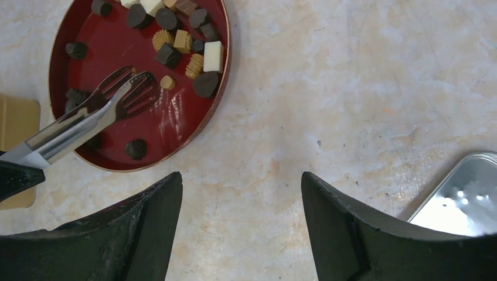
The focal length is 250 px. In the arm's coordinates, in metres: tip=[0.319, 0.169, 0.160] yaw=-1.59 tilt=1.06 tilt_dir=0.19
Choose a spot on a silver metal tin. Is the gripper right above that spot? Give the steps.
Silver metal tin: pixel (458, 210)
Spot straight below the gripper: (288, 179)
Error right in the picture ≈ 0.156 m
Error up in the picture ≈ -0.029 m
Picture right, in the arm's axes = (cos(yaw), sin(yaw)) = (cos(-1.59), sin(-1.59)) = (-0.019, -1.000)
Picture up, in the arm's axes = (-sin(yaw), cos(yaw)) = (1.000, -0.019)
Move = error right × picture right + error up × picture up = 0.156 × (-0.019, -1.000) + (-0.029) × (1.000, -0.019) = (-0.032, -0.155) m
Target = tip + move = (0.319, 0.169) + (-0.032, -0.155) = (0.287, 0.014) m
Length of the move = √((-0.032)² + (-0.155)²) = 0.158 m
Lined up (within 0.02 m)? 0.158 ≥ 0.02, so no
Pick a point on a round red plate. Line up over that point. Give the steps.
Round red plate: pixel (170, 124)
Spot straight below the gripper: (288, 179)
Error right in the picture ≈ -0.152 m
Error up in the picture ≈ 0.072 m
Picture right, in the arm's axes = (cos(yaw), sin(yaw)) = (cos(-1.59), sin(-1.59)) = (-0.019, -1.000)
Picture up, in the arm's axes = (-sin(yaw), cos(yaw)) = (1.000, -0.019)
Move = error right × picture right + error up × picture up = -0.152 × (-0.019, -1.000) + 0.072 × (1.000, -0.019) = (0.075, 0.151) m
Target = tip + move = (0.319, 0.169) + (0.075, 0.151) = (0.394, 0.320) m
Length of the move = √(0.075² + 0.151²) = 0.169 m
Lined up before moving (within 0.02 m)? 0.169 ≥ 0.02, so no
